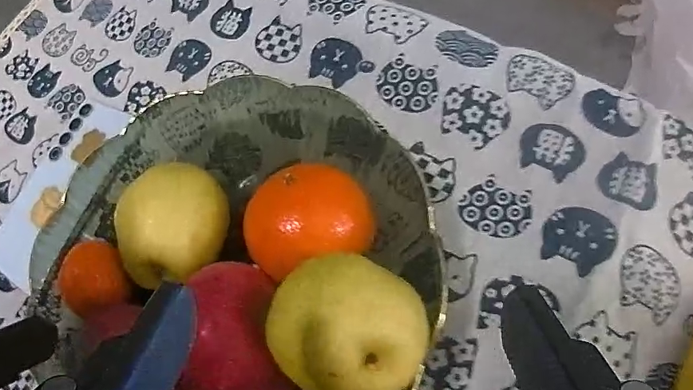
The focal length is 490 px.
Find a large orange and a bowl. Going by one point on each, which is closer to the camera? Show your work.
Large orange: pixel (306, 212), depth ≈ 23.3 cm
Bowl: pixel (248, 126), depth ≈ 33.0 cm
Comparison: 23.3 < 33.0
Answer: large orange
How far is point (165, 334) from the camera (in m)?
0.100
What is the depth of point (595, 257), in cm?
22.2
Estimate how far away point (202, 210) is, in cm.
25.6
